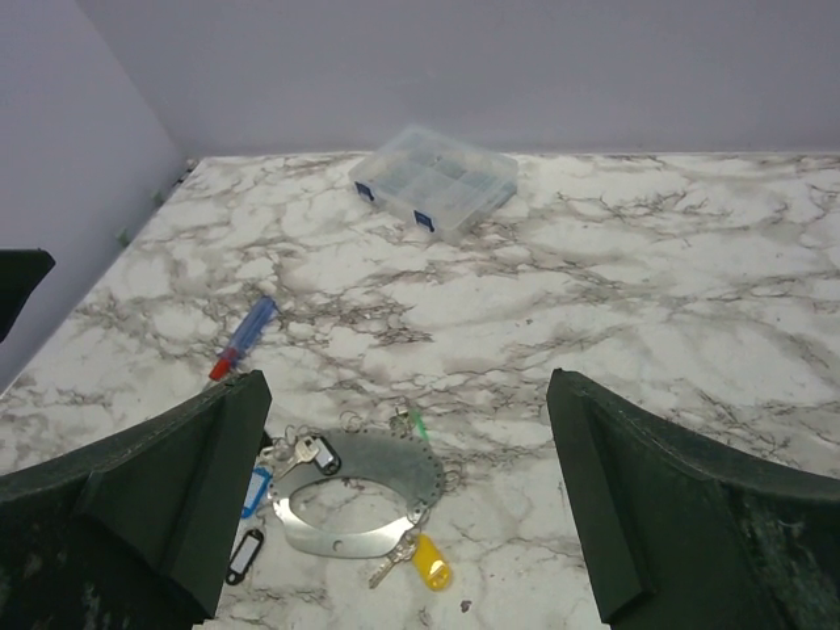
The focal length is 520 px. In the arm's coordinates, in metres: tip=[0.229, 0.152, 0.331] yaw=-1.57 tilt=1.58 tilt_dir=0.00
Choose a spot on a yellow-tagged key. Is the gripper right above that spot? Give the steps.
Yellow-tagged key: at (429, 563)
Going straight down, the gripper lands at: (517, 611)
Gap right in the image ≈ -0.066 m
Gap up in the image ≈ 0.037 m
Image right, in the arm's axes = (cos(yaw), sin(yaw)) = (cos(-1.57), sin(-1.57)) = (0.001, -1.000)
Image up, in the arm's axes = (-sin(yaw), cos(yaw)) = (1.000, 0.001)
Move = gap right × image right + gap up × image up = -0.066 × (0.001, -1.000) + 0.037 × (1.000, 0.001) = (0.037, 0.066) m
Goal = tip + move = (0.229, 0.152) + (0.037, 0.066) = (0.266, 0.218) m
Length of the move = √(0.037² + 0.066²) = 0.076 m
Lined up (within 0.02 m)? 0.076 ≥ 0.02, so no
